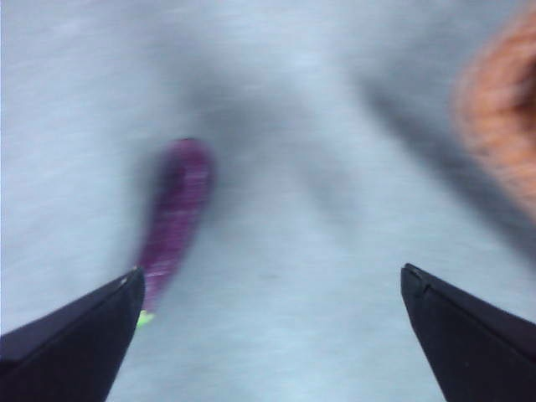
Compared with the jaws, the dark purple eggplant seen at column 173, row 213 is off to the left.
Measured along the approach axis, the fingertips are short of the dark purple eggplant seen at column 173, row 213 by 16.6 cm.
